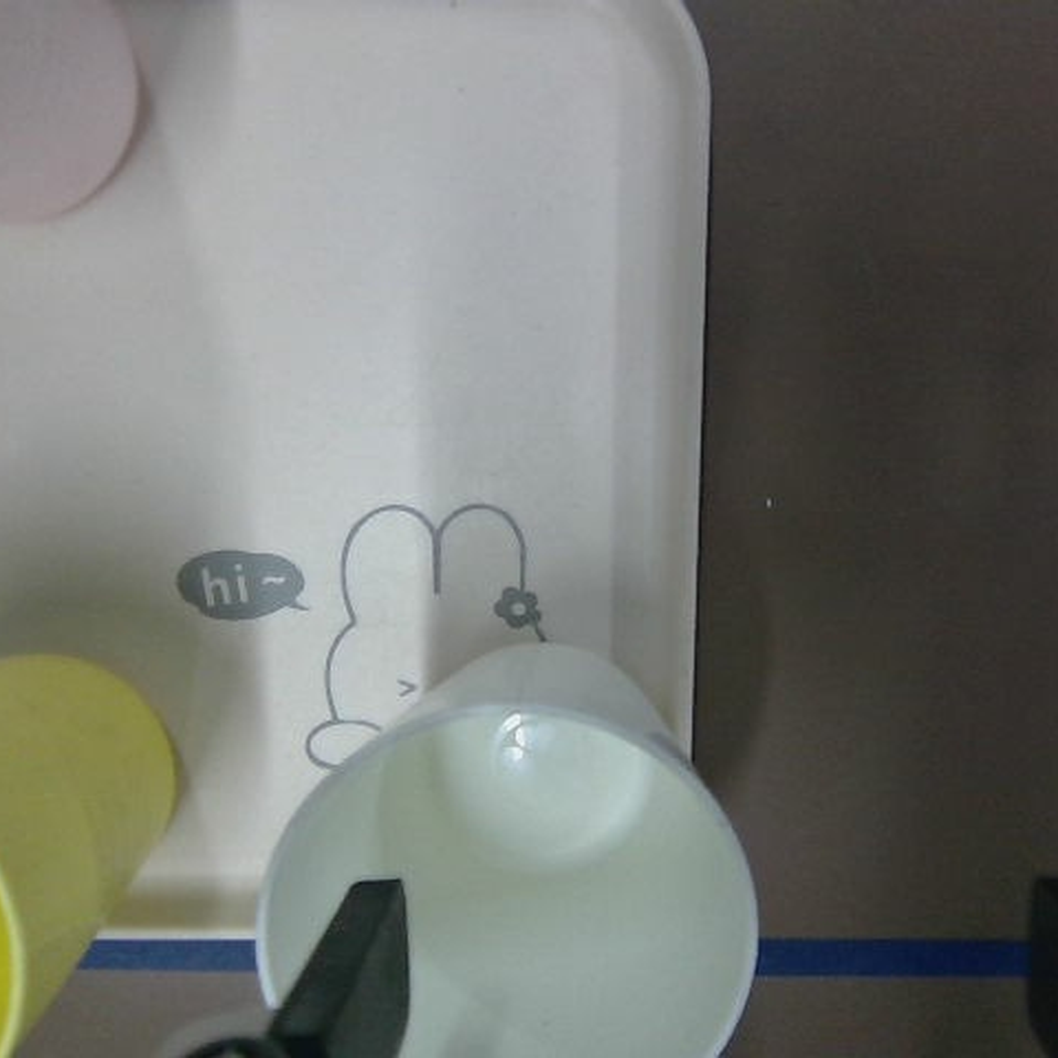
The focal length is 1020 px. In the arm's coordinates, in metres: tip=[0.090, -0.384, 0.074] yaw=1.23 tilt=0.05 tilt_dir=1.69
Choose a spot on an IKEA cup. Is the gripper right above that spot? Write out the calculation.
IKEA cup: at (563, 849)
Spot straight below the gripper: (726, 891)
Gap right in the image ≈ -0.030 m
Gap up in the image ≈ -0.024 m, after correcting for the viewing angle (in raw pixels, the point is above the landing spot)
Image right, in the arm's axes = (cos(yaw), sin(yaw)) = (cos(1.23), sin(1.23)) = (0.334, 0.942)
Image up, in the arm's axes = (-sin(yaw), cos(yaw)) = (-0.942, 0.334)
Move = gap right * image right + gap up * image up = -0.030 * (0.334, 0.942) + (-0.024) * (-0.942, 0.334) = (0.013, -0.036) m
New position = tip + move = (0.090, -0.384) + (0.013, -0.036) = (0.103, -0.420) m
Length of the move = sqrt(0.013^2 + (-0.036)^2) = 0.038 m
Lined up (within 0.02 m)? 0.038 >= 0.02, so no
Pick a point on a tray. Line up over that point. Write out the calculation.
Tray: at (322, 417)
Spot straight below the gripper: (726, 891)
Gap right in the image ≈ -0.080 m
Gap up in the image ≈ 0.079 m
Image right, in the arm's axes = (cos(yaw), sin(yaw)) = (cos(1.23), sin(1.23)) = (0.334, 0.942)
Image up, in the arm's axes = (-sin(yaw), cos(yaw)) = (-0.942, 0.334)
Move = gap right * image right + gap up * image up = -0.080 * (0.334, 0.942) + 0.079 * (-0.942, 0.334) = (-0.101, -0.049) m
New position = tip + move = (0.090, -0.384) + (-0.101, -0.049) = (-0.011, -0.433) m
Length of the move = sqrt((-0.101)^2 + (-0.049)^2) = 0.112 m
Lined up before moving (within 0.02 m)? 0.112 >= 0.02, so no
